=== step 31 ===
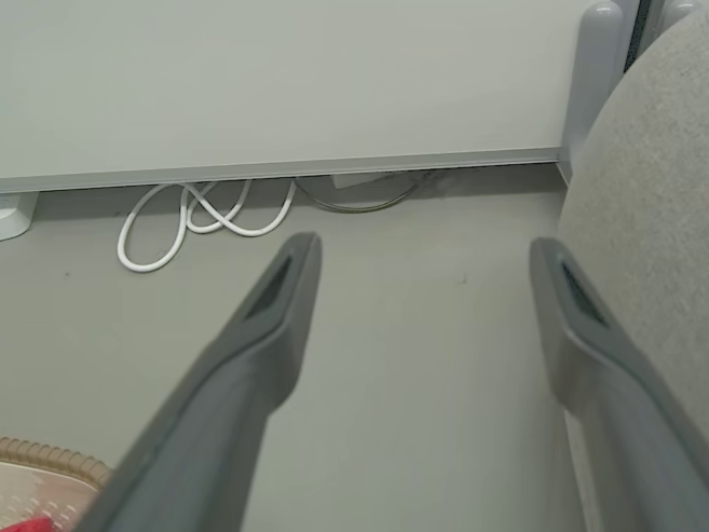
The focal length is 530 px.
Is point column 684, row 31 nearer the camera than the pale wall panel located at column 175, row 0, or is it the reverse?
point column 684, row 31
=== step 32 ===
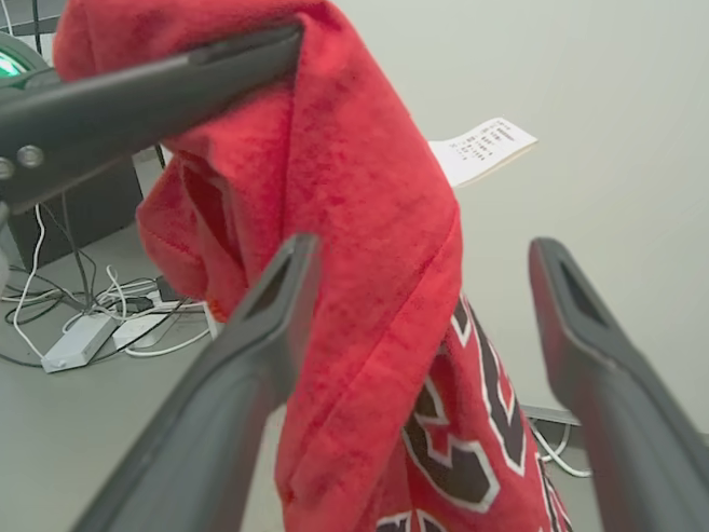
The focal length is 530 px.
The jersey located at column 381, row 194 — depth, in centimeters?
12.0 centimetres
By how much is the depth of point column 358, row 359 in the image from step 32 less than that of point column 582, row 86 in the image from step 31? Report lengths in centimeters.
38.2 centimetres
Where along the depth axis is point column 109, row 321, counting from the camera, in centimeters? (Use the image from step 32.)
133.2 centimetres
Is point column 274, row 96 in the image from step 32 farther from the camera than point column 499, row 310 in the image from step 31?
no
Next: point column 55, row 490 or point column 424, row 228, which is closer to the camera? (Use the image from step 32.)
point column 424, row 228
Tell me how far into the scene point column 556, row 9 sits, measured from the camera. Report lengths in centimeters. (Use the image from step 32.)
50.0 centimetres
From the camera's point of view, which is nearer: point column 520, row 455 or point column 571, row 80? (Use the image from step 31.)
point column 520, row 455
